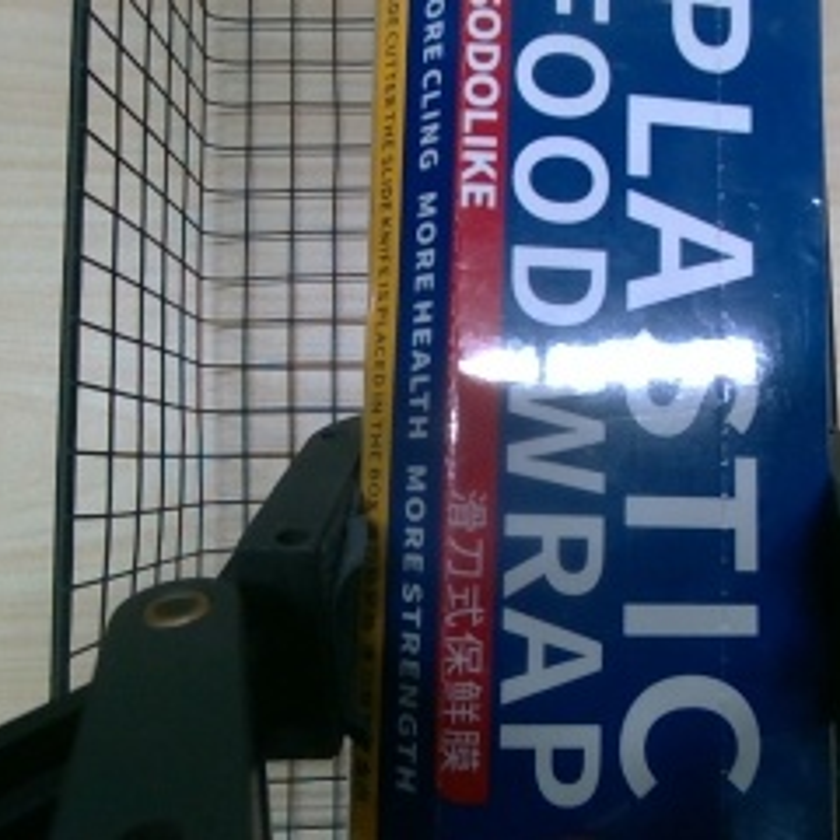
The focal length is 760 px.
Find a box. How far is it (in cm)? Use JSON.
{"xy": [596, 421], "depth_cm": 8.1}
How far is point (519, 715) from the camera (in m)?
0.077
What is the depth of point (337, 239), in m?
0.226
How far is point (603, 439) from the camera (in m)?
0.081
